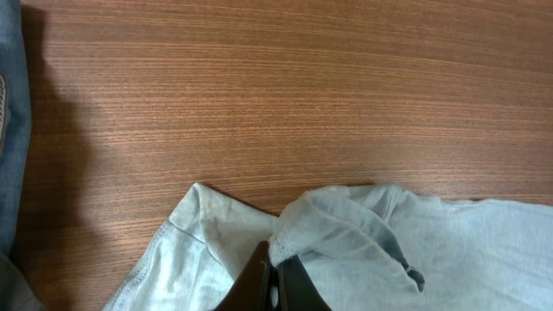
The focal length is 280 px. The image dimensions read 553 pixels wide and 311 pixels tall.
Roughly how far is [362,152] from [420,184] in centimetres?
6.3

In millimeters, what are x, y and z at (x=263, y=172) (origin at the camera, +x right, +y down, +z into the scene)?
(-11, 13, 230)

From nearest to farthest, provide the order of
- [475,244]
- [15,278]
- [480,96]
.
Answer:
[15,278] < [475,244] < [480,96]

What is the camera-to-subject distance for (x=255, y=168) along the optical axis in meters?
0.229

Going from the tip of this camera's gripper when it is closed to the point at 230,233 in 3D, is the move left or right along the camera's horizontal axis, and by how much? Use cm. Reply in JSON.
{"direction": "left", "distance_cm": 3.5}

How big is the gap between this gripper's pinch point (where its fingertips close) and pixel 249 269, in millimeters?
24

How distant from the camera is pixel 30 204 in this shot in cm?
19.5

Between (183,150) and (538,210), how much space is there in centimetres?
34.2

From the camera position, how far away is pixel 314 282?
0.737 ft

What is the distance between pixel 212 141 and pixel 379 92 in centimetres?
15.9

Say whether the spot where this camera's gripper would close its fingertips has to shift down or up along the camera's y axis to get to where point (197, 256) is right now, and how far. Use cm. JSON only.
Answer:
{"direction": "down", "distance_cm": 4.0}

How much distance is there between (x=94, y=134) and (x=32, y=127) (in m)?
0.042

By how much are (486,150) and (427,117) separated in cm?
7.2

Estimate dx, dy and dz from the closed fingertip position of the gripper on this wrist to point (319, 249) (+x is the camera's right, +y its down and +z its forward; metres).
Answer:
(0.035, 0.041, 0.131)

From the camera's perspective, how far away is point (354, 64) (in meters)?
0.258

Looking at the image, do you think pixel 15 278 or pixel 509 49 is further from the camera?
pixel 509 49

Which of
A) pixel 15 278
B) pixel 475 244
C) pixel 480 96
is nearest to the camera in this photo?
pixel 15 278

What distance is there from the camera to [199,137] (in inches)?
8.79

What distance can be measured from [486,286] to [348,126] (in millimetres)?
194

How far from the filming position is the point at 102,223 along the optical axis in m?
0.202

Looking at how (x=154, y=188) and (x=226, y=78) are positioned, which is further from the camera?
(x=226, y=78)

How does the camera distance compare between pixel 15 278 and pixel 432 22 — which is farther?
pixel 432 22

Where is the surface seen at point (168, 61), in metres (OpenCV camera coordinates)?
(-0.088, -0.077, 0.226)

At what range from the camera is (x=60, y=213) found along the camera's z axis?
19.8 centimetres

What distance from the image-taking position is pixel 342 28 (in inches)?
10.25

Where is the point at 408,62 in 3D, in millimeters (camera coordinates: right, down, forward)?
(127, -91, 269)

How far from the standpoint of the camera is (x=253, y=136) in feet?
0.761
